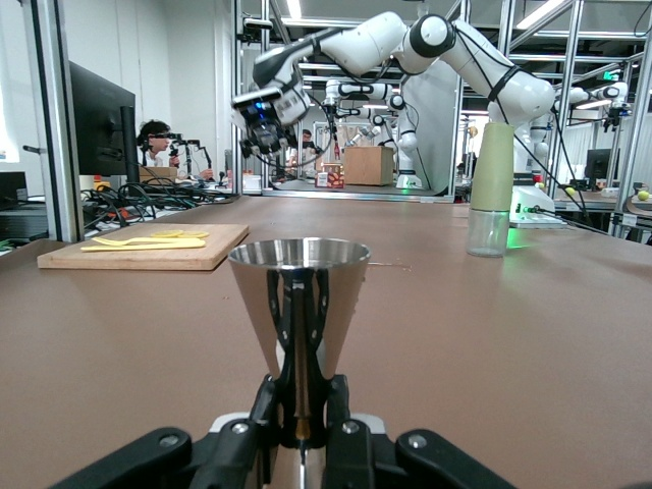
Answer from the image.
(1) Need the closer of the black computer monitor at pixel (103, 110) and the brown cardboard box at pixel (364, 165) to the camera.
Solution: The black computer monitor is in front.
